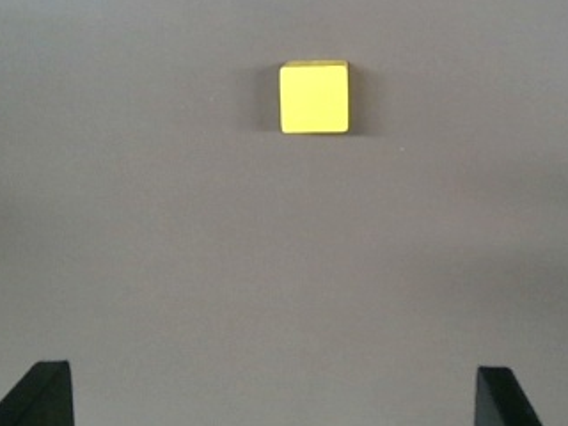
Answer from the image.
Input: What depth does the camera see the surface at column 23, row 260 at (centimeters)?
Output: 62 cm.
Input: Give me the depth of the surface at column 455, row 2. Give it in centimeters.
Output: 52 cm.
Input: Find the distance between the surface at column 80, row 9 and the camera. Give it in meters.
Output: 0.55 m.
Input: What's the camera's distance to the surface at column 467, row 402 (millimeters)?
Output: 615 mm.
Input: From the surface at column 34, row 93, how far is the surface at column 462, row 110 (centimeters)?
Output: 35 cm.
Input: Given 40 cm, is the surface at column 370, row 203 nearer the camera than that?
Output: Nope.
